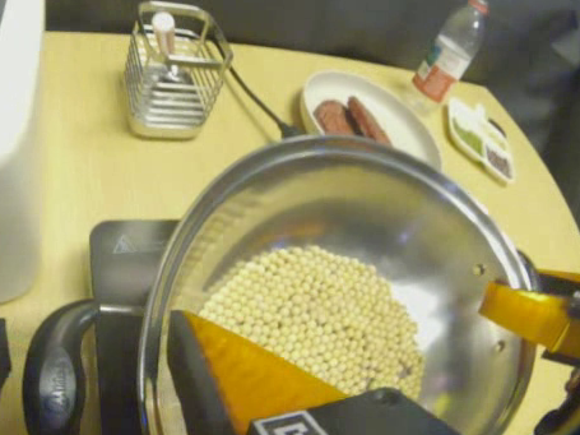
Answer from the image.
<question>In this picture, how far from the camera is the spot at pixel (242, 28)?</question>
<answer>The spot at pixel (242, 28) sits about 0.526 m away.</answer>
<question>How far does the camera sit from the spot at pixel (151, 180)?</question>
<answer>Maybe 0.338 m.</answer>
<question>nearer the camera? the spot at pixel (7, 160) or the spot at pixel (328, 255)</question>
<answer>Closer: the spot at pixel (7, 160)</answer>
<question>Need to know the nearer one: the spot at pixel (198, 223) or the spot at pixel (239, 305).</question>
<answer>I'd say the spot at pixel (198, 223).</answer>
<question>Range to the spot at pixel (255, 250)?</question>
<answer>Maybe 0.261 m.</answer>
